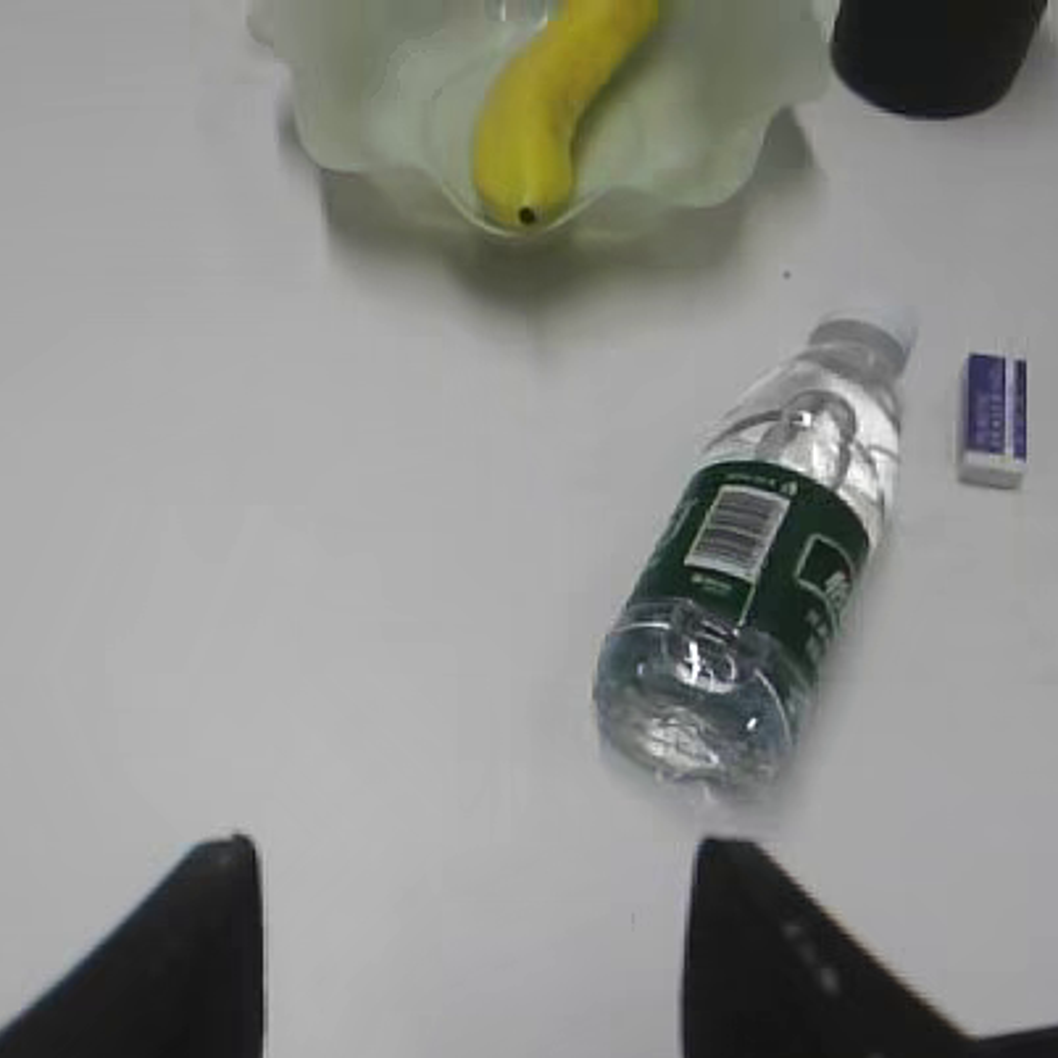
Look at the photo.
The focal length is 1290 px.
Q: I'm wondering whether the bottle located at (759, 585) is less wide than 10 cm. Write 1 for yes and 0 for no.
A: 1
